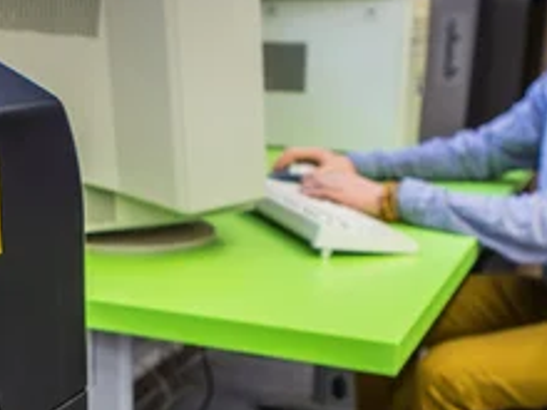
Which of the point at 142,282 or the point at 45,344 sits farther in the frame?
the point at 142,282

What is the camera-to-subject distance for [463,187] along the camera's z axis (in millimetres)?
2064

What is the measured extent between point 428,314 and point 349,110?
1070 mm

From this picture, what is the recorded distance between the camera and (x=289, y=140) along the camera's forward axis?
7.55ft

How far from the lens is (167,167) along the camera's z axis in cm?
128

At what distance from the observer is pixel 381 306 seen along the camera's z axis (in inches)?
46.7

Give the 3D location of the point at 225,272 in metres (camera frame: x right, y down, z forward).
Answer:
(-0.07, 0.09, 1.31)

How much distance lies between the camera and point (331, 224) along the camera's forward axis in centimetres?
144

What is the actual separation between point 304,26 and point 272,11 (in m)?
0.09

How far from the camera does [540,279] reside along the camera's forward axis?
2.00 metres

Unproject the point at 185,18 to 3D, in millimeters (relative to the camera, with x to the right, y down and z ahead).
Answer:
(-117, -240, 1265)

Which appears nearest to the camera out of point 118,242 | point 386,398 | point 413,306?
point 413,306

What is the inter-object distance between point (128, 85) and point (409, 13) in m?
1.02

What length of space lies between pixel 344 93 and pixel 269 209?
0.71 meters

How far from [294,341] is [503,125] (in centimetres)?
116

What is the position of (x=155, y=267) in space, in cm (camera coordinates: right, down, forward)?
(-16, 9, 132)

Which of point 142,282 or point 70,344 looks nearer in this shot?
point 70,344

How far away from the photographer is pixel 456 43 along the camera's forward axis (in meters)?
3.16

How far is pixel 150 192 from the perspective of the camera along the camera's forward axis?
1305 millimetres

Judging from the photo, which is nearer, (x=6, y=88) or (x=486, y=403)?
(x=6, y=88)

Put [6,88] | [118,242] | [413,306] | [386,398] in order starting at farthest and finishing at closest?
[386,398], [118,242], [413,306], [6,88]

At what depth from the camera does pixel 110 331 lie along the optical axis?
1.18 meters

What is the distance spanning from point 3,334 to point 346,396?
2.16 m
